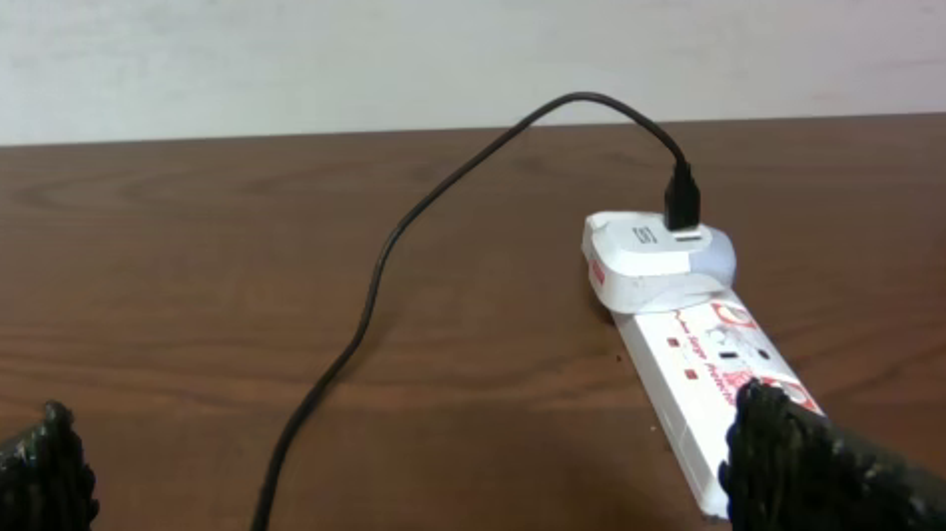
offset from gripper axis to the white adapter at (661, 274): 13.3 cm right; 8.1 cm down
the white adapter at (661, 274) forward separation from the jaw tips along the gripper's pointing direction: 21.2 cm
